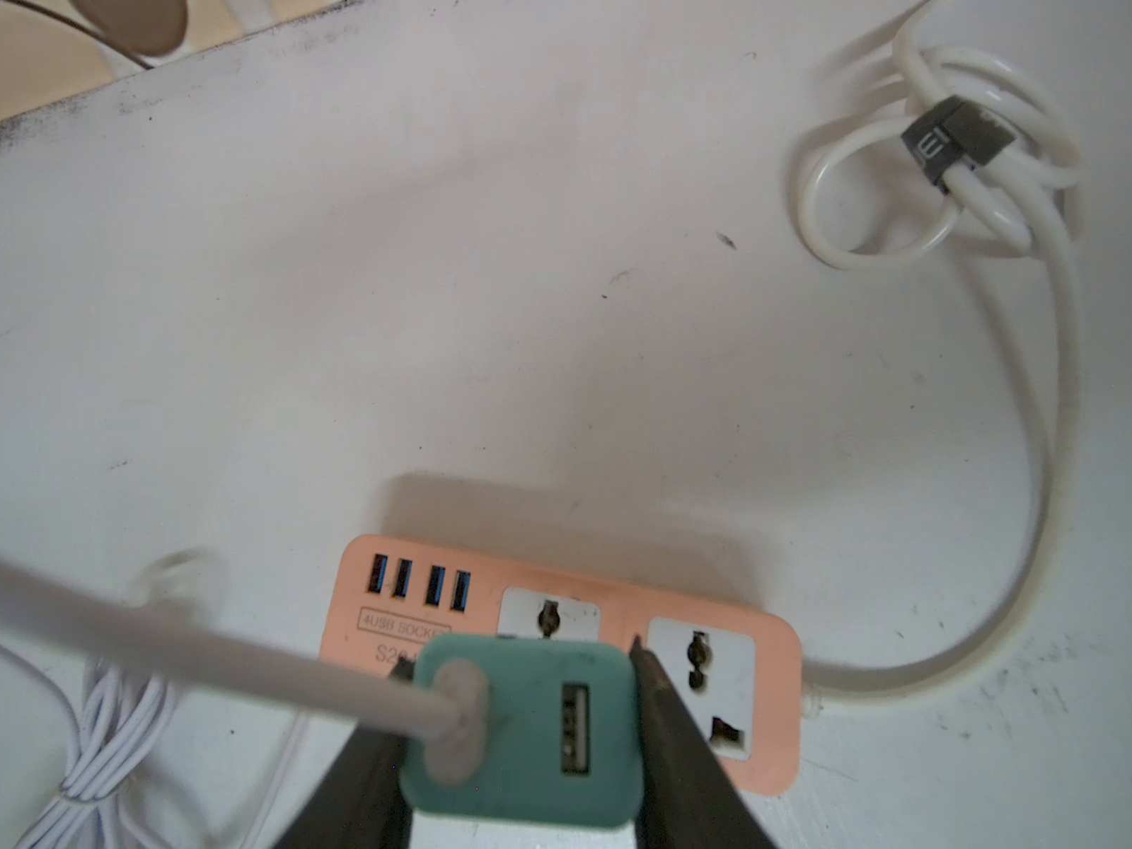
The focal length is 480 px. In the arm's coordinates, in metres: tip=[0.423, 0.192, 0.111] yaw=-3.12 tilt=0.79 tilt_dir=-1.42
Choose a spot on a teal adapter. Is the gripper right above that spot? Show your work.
Teal adapter: pixel (528, 735)
Going straight down, the gripper lands at: (517, 687)
Gap right in the image ≈ 0.004 m
Gap up in the image ≈ -0.003 m
Image right, in the arm's axes = (cos(yaw), sin(yaw)) = (cos(-3.12), sin(-3.12)) = (-1.000, -0.022)
Image up, in the arm's axes = (-sin(yaw), cos(yaw)) = (0.022, -1.000)
Move = gap right × image right + gap up × image up = 0.004 × (-1.000, -0.022) + (-0.003) × (0.022, -1.000) = (-0.004, 0.003) m
Goal = tip + move = (0.423, 0.192) + (-0.004, 0.003) = (0.419, 0.195) m
Length of the move = √((-0.004)² + 0.003²) = 0.005 m
Lined up (within 0.02 m)? 0.005 < 0.02, so yes
